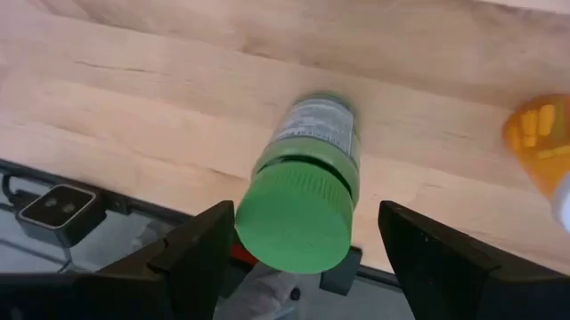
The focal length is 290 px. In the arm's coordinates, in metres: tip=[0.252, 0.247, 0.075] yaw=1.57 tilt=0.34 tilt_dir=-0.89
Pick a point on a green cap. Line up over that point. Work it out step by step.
Green cap: pixel (294, 219)
Spot straight below the gripper: (311, 211)
Offset right in the image ≈ -0.005 m
Offset up in the image ≈ 0.001 m
Image right, in the arm's axes = (cos(yaw), sin(yaw)) = (cos(1.57), sin(1.57)) = (0.001, 1.000)
Image up, in the arm's axes = (-sin(yaw), cos(yaw)) = (-1.000, 0.001)
Move = offset right × image right + offset up × image up = -0.005 × (0.001, 1.000) + 0.001 × (-1.000, 0.001) = (-0.001, -0.005) m
Target = tip + move = (0.252, 0.247) + (-0.001, -0.005) = (0.251, 0.242) m
Length of the move = √((-0.001)² + (-0.005)²) = 0.005 m
Lined up before moving (within 0.02 m)? 0.005 < 0.02, so yes
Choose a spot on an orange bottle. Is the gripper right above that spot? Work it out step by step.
Orange bottle: pixel (537, 127)
Spot straight below the gripper: (311, 211)
Offset right in the image ≈ 0.100 m
Offset up in the image ≈ 0.013 m
Image right, in the arm's axes = (cos(yaw), sin(yaw)) = (cos(1.57), sin(1.57)) = (0.001, 1.000)
Image up, in the arm's axes = (-sin(yaw), cos(yaw)) = (-1.000, 0.001)
Move = offset right × image right + offset up × image up = 0.100 × (0.001, 1.000) + 0.013 × (-1.000, 0.001) = (-0.013, 0.100) m
Target = tip + move = (0.252, 0.247) + (-0.013, 0.100) = (0.239, 0.347) m
Length of the move = √((-0.013)² + 0.100²) = 0.101 m
Lined up (within 0.02 m)? 0.101 ≥ 0.02, so no
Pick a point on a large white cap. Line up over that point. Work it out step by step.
Large white cap: pixel (561, 199)
Spot straight below the gripper: (311, 211)
Offset right in the image ≈ 0.091 m
Offset up in the image ≈ 0.005 m
Image right, in the arm's axes = (cos(yaw), sin(yaw)) = (cos(1.57), sin(1.57)) = (0.001, 1.000)
Image up, in the arm's axes = (-sin(yaw), cos(yaw)) = (-1.000, 0.001)
Move = offset right × image right + offset up × image up = 0.091 × (0.001, 1.000) + 0.005 × (-1.000, 0.001) = (-0.005, 0.091) m
Target = tip + move = (0.252, 0.247) + (-0.005, 0.091) = (0.247, 0.338) m
Length of the move = √((-0.005)² + 0.091²) = 0.091 m
Lined up before moving (within 0.02 m)? 0.091 ≥ 0.02, so no
